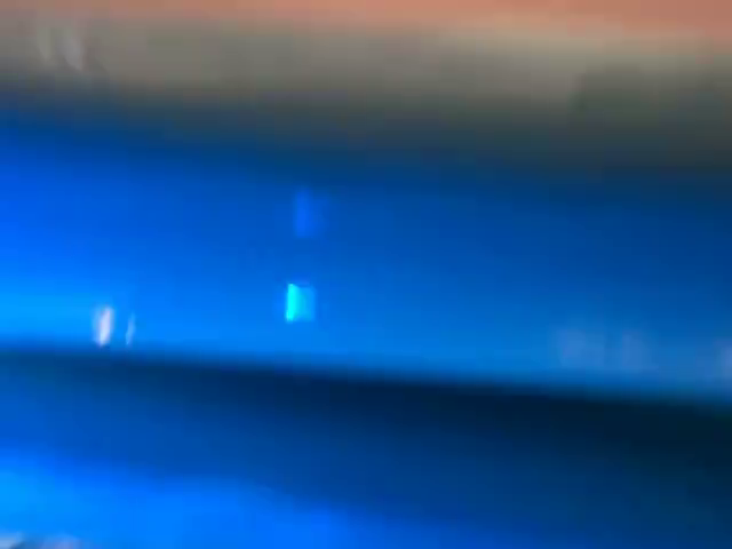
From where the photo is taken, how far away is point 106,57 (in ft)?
0.574

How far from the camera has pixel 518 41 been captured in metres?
0.169

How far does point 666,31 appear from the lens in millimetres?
166

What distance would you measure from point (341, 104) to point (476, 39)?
0.058 m

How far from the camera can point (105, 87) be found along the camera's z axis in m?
0.176

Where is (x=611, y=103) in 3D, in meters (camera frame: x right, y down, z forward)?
(0.094, -0.068, 0.170)

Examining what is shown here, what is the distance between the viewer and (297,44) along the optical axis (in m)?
0.172

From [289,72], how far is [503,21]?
8.5 centimetres

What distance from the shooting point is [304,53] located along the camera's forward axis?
0.173m

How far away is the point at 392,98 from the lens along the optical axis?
174mm

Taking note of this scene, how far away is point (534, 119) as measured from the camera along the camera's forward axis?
0.173 meters

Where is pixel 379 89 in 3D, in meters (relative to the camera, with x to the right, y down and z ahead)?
(0.004, -0.075, 0.173)

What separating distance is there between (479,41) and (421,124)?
0.124 ft

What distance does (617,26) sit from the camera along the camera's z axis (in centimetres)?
16.6

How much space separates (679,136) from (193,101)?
192 mm

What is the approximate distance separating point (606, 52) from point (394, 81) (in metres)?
0.082

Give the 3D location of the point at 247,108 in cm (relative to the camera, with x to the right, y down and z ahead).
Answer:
(-4.9, -6.8, 17.6)

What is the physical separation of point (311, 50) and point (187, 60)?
50 mm
